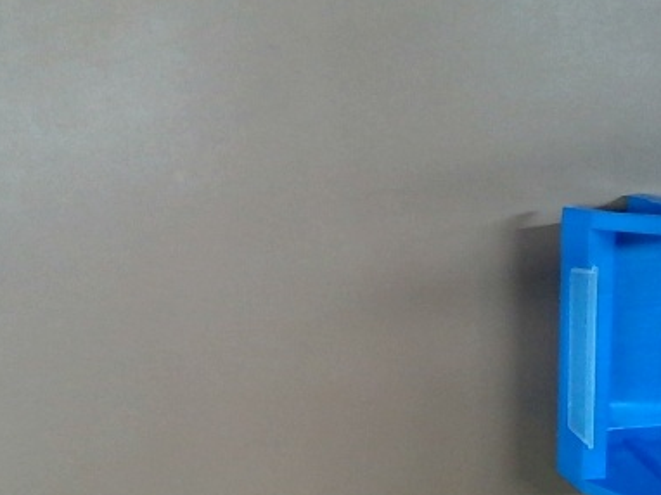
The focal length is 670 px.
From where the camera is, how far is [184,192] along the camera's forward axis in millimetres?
578

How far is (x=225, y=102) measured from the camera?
0.568m

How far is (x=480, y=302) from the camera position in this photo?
1.979ft

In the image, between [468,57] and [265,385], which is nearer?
[468,57]

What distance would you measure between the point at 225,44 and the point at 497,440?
42.7 centimetres

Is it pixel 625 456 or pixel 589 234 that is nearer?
pixel 589 234

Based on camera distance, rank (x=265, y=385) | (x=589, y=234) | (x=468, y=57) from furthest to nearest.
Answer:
1. (x=265, y=385)
2. (x=468, y=57)
3. (x=589, y=234)

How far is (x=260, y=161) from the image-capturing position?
0.577 meters

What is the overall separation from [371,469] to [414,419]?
6.5cm

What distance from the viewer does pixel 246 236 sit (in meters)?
0.586

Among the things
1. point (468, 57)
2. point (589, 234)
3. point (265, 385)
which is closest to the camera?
point (589, 234)

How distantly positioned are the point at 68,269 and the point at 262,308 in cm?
17.8

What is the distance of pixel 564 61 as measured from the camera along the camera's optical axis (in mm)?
573

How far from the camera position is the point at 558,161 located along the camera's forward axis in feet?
1.921

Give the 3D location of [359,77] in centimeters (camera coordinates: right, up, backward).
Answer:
(2.2, 13.9, -56.9)

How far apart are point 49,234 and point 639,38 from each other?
0.518 metres

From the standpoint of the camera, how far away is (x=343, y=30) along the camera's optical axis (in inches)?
22.18

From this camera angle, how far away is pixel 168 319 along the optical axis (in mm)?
595

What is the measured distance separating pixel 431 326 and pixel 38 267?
1.169 ft

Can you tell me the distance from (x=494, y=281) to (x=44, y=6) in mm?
444

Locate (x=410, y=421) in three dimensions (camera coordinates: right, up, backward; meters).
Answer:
(0.074, -0.162, -0.620)

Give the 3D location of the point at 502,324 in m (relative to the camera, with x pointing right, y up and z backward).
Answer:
(0.152, -0.069, -0.607)
